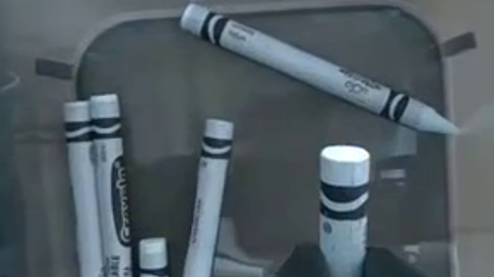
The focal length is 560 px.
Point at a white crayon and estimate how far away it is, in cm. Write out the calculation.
Position in the image: (211, 26)
Edge pixels: (184, 15), (457, 132)
Span in the image = sqrt((457 - 184)^2 + (132 - 15)^2) = 297 px
Physical span ≈ 9.6 cm
Depth = focal length * physical span / span in the image = 560 * 9.6 / 297 = 18.1 cm
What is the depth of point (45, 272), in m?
0.180
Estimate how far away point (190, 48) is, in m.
0.175
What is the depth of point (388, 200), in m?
0.181
